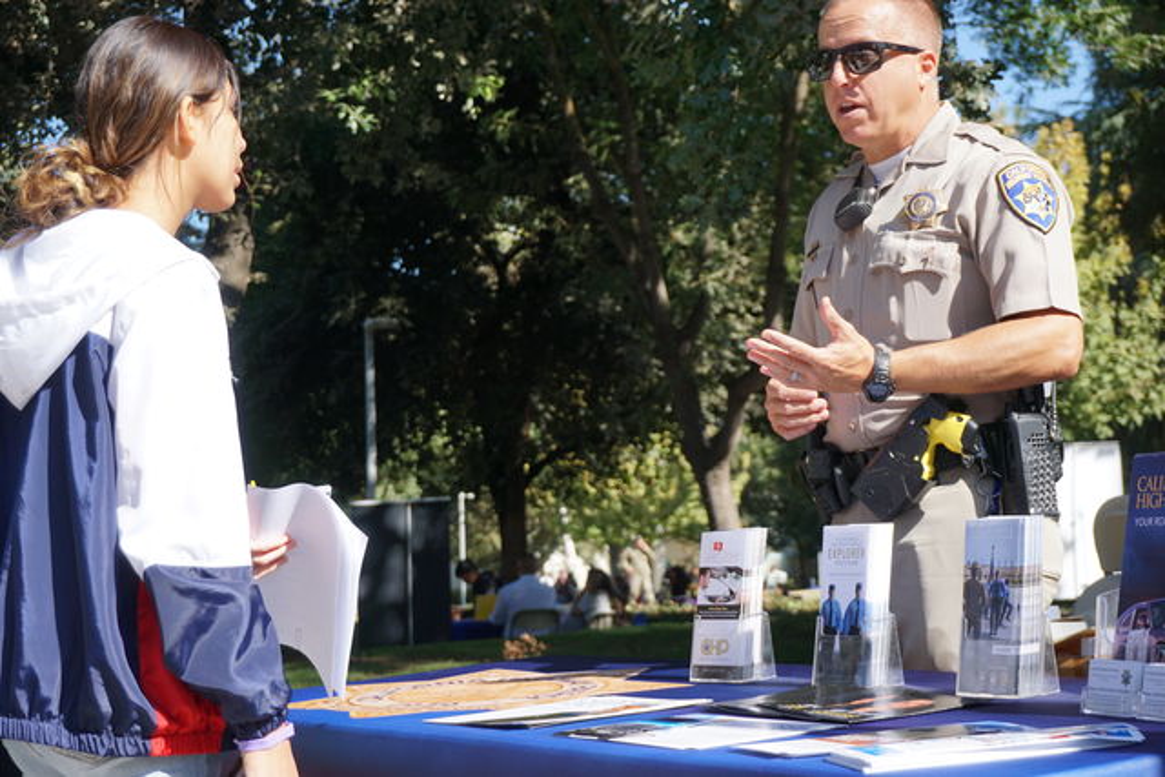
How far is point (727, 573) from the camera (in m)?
3.078
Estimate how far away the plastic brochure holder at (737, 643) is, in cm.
309.4
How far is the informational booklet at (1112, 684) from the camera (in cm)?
242.8
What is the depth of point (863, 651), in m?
2.680
